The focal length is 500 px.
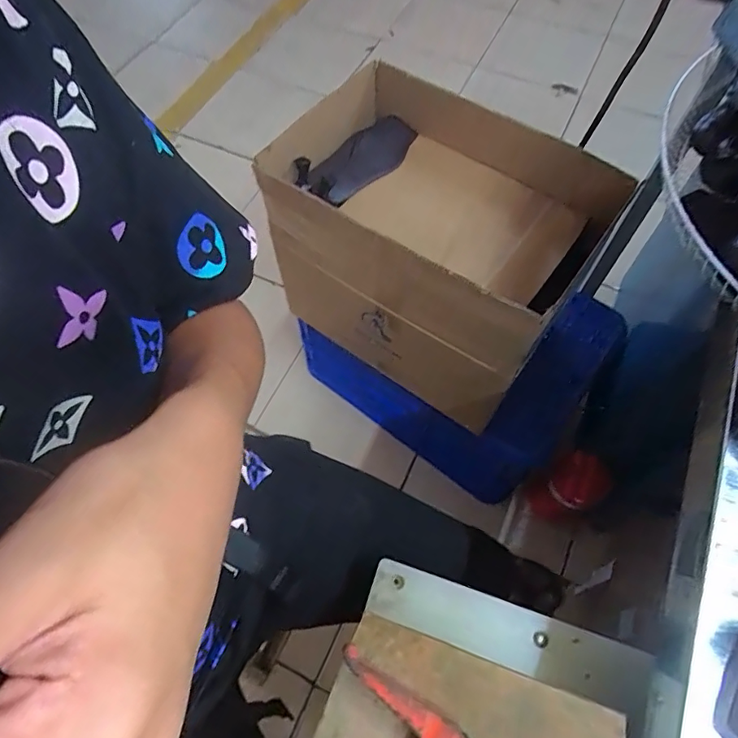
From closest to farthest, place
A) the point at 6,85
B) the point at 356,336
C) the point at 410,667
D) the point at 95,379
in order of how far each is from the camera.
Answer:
the point at 6,85 → the point at 95,379 → the point at 410,667 → the point at 356,336

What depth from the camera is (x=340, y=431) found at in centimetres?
123.2

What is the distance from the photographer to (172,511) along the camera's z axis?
0.468 ft

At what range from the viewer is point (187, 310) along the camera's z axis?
1.016 feet

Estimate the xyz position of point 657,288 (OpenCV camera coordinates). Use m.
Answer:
(0.728, -0.202, 1.253)

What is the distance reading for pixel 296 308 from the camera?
0.95 meters

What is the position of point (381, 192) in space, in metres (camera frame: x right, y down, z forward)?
(0.026, -0.360, 1.013)

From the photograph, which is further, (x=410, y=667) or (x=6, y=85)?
(x=410, y=667)

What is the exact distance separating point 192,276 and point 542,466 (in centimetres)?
89.4

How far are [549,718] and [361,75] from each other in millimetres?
880

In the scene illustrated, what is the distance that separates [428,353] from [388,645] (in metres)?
0.52

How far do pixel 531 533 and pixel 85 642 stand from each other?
3.557ft

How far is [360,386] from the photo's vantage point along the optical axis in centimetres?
112.3

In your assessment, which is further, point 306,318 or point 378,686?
point 306,318

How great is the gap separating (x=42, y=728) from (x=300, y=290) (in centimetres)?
80.6

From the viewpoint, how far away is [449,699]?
265 millimetres

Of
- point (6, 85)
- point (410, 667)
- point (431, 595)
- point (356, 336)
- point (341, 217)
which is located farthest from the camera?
point (356, 336)

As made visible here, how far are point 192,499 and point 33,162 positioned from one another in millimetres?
155

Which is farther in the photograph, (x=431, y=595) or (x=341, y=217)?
(x=341, y=217)

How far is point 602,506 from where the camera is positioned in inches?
38.66

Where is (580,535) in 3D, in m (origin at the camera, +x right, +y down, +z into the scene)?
(0.431, 0.339, 1.013)

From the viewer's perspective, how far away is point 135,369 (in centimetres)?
26.3

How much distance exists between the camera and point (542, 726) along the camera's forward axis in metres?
0.26
